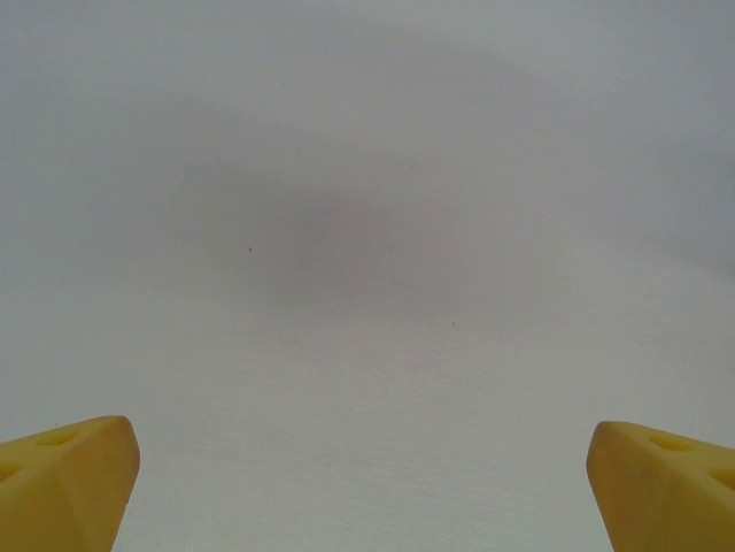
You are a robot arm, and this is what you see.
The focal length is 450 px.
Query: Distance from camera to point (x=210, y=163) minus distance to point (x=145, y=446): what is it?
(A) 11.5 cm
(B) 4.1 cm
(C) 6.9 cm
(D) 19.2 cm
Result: B
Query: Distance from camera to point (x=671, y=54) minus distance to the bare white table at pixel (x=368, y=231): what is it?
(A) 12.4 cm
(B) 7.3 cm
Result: B
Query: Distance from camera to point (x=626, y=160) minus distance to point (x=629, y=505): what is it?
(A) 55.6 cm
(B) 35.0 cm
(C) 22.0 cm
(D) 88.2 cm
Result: C
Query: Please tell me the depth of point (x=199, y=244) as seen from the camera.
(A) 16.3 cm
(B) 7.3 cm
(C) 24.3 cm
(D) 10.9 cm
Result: C
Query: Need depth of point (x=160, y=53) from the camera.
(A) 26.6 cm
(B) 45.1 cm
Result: A
